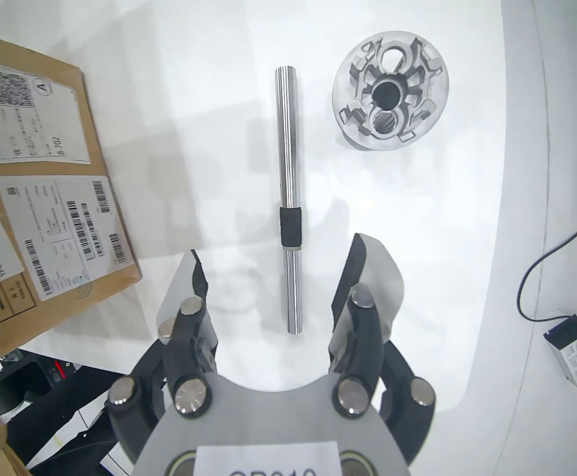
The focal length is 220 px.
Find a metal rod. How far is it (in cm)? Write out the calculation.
Location: (289, 179)
Opposite edges: (285, 66), (294, 334)
Size in pixels = √((294 − 285)² + (334 − 66)²) = 268 px
Actual size ≈ 22.7 cm
Distance = focal length × actual size / size in pixels = 220 × 22.7 / 268 = 18.6 cm
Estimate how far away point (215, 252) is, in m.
0.23
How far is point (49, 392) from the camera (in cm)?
63.3
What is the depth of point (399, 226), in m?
0.18
